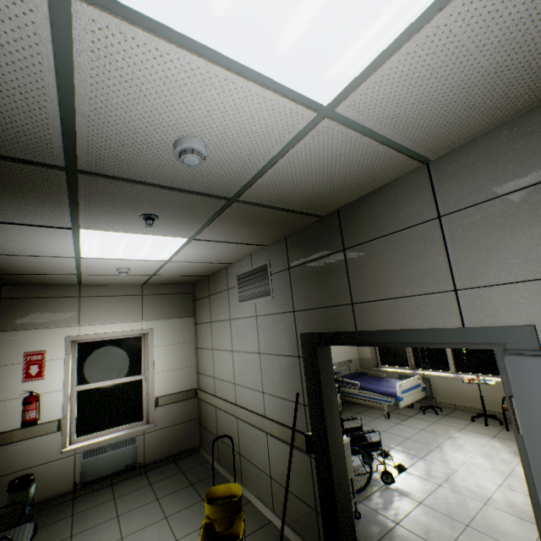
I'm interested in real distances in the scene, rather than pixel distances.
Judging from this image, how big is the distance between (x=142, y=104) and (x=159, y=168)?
19.0 inches

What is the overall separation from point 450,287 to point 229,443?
4057 millimetres

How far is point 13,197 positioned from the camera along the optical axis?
5.70 feet

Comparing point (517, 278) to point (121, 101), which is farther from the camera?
point (517, 278)

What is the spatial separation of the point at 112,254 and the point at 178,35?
280 centimetres

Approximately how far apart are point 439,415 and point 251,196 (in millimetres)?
6476

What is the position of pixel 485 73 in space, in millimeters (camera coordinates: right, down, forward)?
(919, -843, 1155)

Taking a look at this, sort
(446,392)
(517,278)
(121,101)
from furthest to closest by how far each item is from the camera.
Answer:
(446,392) → (517,278) → (121,101)

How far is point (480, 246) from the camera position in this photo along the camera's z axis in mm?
1601

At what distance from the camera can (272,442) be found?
330 cm

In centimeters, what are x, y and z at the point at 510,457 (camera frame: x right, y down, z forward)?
(358, 279, 403)

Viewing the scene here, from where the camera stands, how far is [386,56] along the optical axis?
1.05 meters

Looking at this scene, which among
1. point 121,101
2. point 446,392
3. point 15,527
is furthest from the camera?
point 446,392

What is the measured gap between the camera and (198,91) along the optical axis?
43.4 inches

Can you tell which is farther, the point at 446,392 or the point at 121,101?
the point at 446,392

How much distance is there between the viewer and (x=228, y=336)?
4.36 metres

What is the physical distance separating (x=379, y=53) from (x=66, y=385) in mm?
5641

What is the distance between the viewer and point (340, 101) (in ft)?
4.09

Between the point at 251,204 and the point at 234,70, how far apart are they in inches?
47.3

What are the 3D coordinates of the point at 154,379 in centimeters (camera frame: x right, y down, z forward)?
(-218, 205, 506)

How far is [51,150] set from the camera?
1348 mm

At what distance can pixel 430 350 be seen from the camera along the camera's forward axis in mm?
6711

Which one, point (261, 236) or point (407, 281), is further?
point (261, 236)
